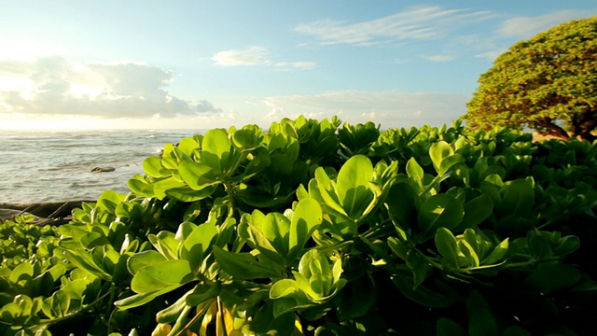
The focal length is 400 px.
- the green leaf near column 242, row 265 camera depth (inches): 26
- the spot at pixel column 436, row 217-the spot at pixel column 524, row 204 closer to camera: spot at pixel column 436, row 217
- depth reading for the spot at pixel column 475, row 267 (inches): 24
